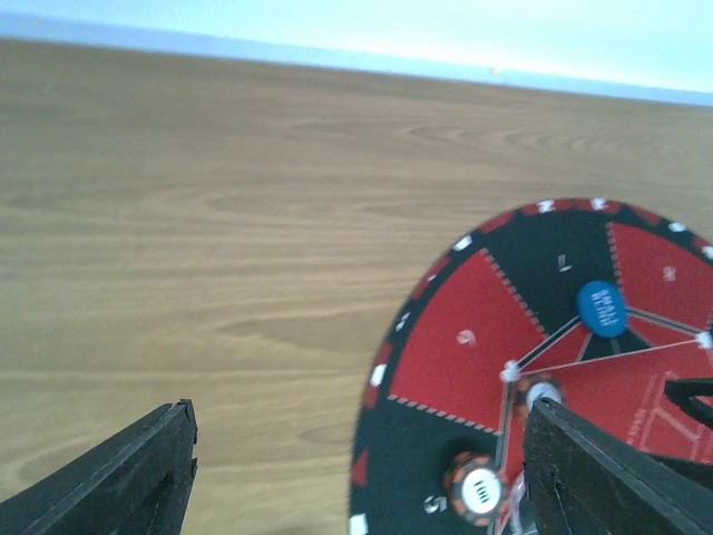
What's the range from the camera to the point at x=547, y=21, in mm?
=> approx. 381 mm
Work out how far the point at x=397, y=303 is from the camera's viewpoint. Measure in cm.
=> approx. 32.5 cm
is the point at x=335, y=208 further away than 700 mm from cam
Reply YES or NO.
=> NO
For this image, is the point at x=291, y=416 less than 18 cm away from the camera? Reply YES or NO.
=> NO
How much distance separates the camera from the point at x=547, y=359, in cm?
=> approx. 34.2 cm
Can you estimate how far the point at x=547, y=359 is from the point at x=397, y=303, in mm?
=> approx. 129 mm
